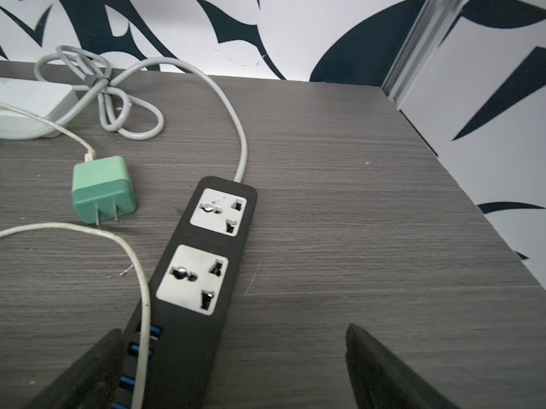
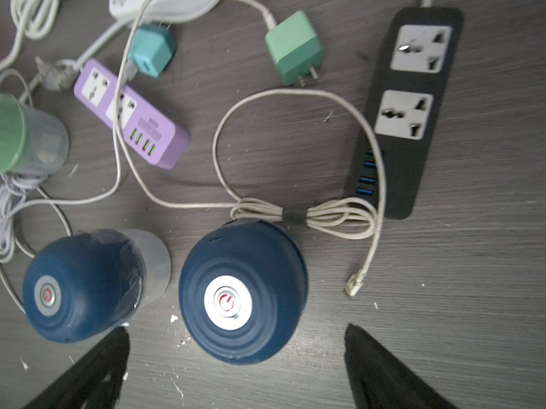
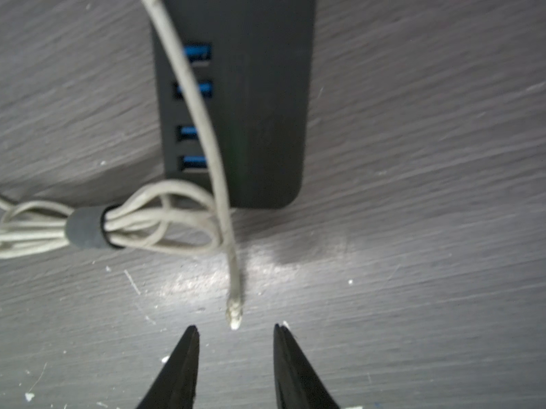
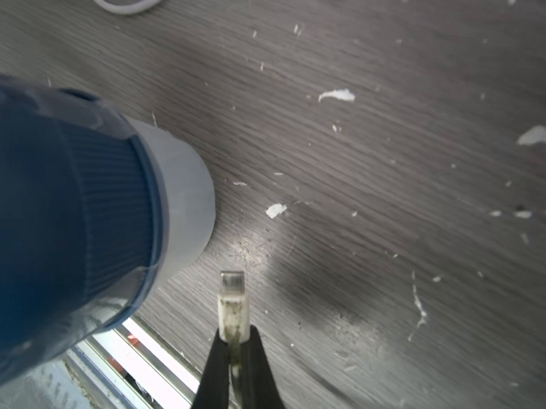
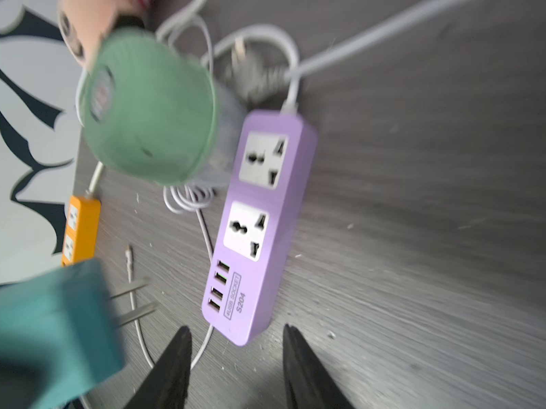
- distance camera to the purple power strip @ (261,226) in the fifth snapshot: 6.5 inches
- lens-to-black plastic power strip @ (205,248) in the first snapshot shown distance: 5.7 inches
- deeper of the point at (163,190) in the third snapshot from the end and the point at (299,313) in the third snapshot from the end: The point at (299,313) in the third snapshot from the end
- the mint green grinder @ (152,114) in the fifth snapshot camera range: 4.6 inches
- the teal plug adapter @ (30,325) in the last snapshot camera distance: 2.5 inches
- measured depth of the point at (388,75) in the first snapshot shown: 17.5 inches
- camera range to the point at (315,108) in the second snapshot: 9.5 inches
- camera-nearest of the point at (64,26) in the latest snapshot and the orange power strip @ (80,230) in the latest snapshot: The point at (64,26) in the latest snapshot
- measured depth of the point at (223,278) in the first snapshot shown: 5.3 inches
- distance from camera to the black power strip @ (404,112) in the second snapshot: 7.9 inches
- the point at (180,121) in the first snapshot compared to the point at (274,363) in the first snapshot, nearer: The point at (274,363) in the first snapshot
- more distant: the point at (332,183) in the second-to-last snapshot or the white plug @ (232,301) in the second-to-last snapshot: The point at (332,183) in the second-to-last snapshot
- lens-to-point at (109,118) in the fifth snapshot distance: 4.7 inches
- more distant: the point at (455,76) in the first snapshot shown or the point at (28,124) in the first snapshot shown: The point at (455,76) in the first snapshot shown
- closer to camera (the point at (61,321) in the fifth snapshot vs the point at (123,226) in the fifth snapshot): The point at (61,321) in the fifth snapshot
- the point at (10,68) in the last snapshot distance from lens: 13.4 inches
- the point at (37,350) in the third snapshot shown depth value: 5.7 inches
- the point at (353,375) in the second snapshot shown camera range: 3.7 inches
